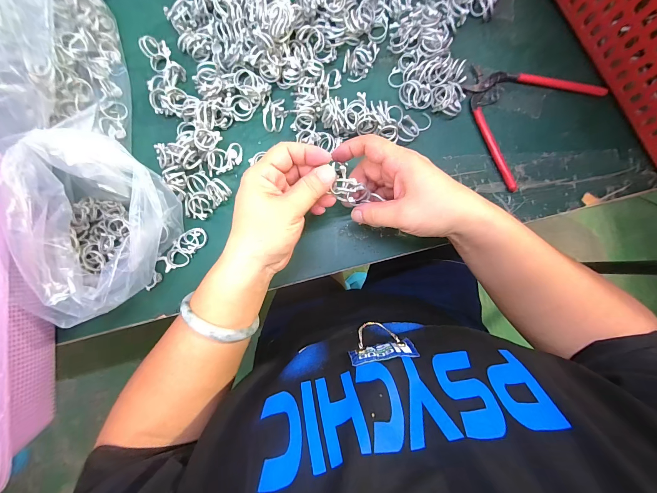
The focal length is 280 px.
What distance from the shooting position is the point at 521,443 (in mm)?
160

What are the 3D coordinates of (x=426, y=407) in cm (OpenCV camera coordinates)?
(6.4, 10.5, 18.6)

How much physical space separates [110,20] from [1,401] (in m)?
0.404

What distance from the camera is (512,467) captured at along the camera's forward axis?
153mm

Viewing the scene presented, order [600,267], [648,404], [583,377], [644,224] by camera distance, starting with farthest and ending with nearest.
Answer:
[644,224] → [600,267] → [583,377] → [648,404]

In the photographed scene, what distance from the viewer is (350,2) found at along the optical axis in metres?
0.321

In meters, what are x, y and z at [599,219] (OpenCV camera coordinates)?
(0.992, -0.100, 1.038)

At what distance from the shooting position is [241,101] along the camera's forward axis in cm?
31.4

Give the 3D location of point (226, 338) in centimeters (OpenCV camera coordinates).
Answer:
(-8.3, 7.5, 23.2)

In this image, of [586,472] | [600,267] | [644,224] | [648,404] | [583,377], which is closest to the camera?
[586,472]

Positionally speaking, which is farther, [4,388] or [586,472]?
[4,388]

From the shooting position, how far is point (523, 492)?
5.70 inches

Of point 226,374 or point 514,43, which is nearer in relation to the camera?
point 226,374

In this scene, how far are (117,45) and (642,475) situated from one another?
0.564m

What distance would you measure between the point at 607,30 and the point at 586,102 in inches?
2.66

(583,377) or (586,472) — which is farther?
(583,377)

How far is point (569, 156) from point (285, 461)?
1.326ft

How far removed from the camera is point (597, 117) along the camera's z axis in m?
0.326

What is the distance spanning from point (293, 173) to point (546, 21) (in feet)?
1.173

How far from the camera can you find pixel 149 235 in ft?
0.876

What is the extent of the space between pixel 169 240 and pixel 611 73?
1.679 ft

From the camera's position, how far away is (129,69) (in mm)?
331

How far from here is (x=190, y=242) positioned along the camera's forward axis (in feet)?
1.024
